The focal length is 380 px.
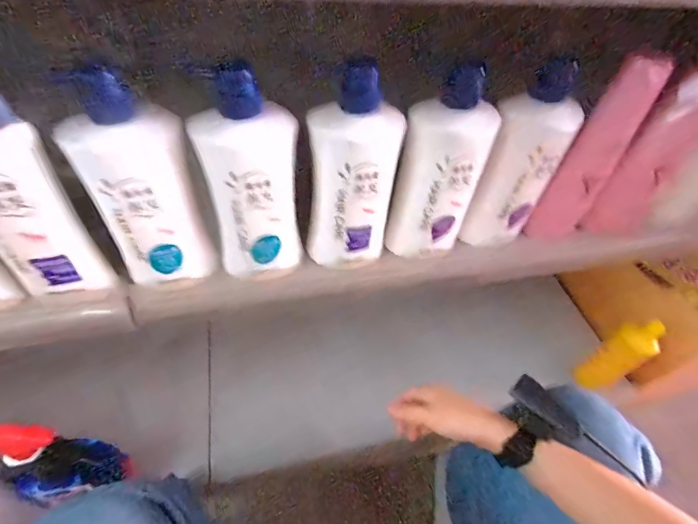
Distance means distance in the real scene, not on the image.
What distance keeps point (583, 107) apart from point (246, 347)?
702 mm

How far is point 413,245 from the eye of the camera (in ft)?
1.49

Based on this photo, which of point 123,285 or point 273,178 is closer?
point 273,178

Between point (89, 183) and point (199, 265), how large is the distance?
123mm

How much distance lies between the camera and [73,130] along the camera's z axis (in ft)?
0.94

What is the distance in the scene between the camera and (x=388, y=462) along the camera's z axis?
79.3 centimetres

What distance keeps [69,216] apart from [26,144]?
0.236 ft

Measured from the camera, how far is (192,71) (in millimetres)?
303

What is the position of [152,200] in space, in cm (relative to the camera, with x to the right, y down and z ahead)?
(-16.8, -5.3, 32.5)

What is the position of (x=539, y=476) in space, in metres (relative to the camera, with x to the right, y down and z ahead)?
(0.193, 0.217, 0.385)

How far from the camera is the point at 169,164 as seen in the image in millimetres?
316

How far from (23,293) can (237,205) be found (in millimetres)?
241

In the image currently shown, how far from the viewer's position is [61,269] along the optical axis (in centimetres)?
35.7

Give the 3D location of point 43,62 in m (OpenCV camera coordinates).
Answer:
(-0.206, -0.135, 0.257)

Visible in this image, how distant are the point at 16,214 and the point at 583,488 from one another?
0.55 meters

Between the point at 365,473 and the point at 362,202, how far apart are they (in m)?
0.67

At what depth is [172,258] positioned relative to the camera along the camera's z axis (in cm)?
37.9

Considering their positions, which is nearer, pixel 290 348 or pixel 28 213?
pixel 28 213

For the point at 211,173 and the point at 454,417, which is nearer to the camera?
the point at 211,173

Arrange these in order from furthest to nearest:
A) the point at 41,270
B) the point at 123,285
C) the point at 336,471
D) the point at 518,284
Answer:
the point at 518,284 > the point at 336,471 > the point at 123,285 > the point at 41,270

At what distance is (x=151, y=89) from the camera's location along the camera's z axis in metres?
0.30

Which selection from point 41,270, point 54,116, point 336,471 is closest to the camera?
point 54,116

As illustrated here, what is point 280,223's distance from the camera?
1.241ft
